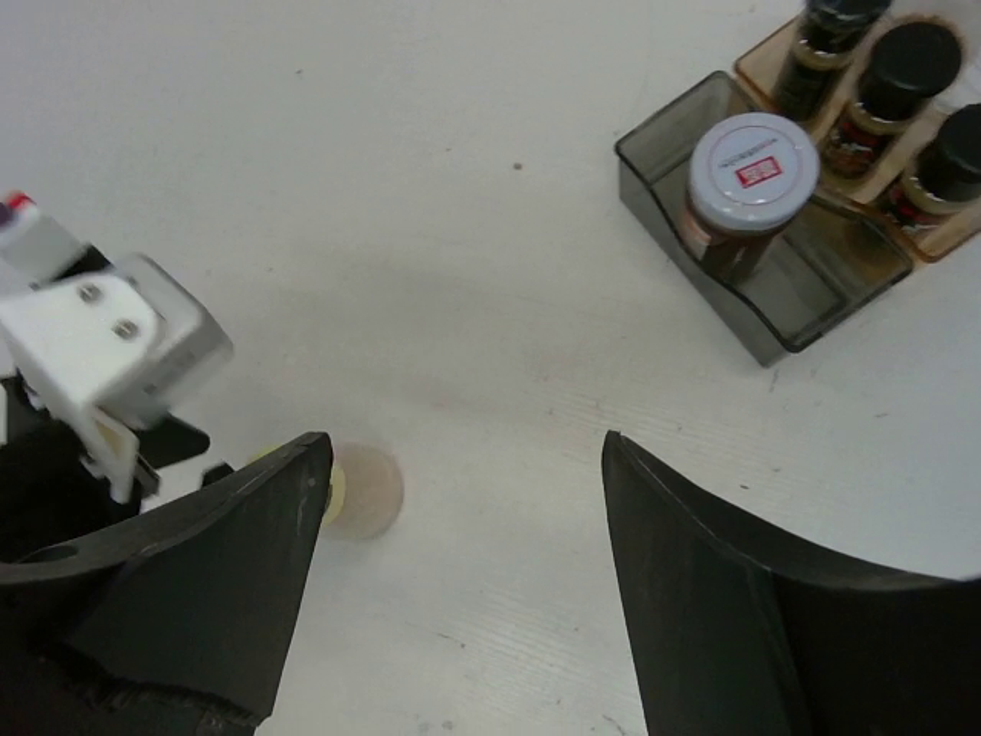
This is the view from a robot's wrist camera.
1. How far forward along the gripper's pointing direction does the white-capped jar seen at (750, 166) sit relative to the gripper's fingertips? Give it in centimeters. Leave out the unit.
19.3
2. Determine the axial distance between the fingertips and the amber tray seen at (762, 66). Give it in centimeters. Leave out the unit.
28.9
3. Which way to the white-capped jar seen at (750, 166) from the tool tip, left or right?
right
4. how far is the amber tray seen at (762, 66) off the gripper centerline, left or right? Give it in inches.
right by 6.6
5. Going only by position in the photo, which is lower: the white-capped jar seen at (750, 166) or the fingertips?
the fingertips
